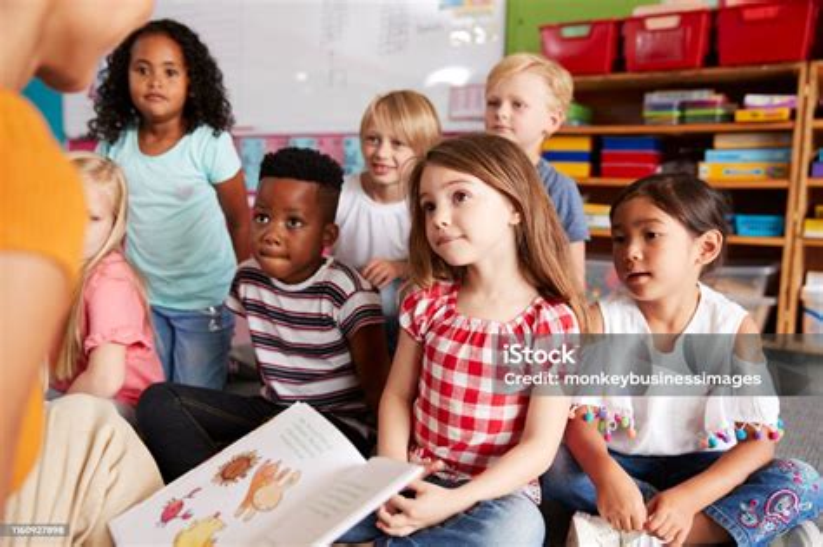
depth to the child seen at (179,190) (m):
2.33
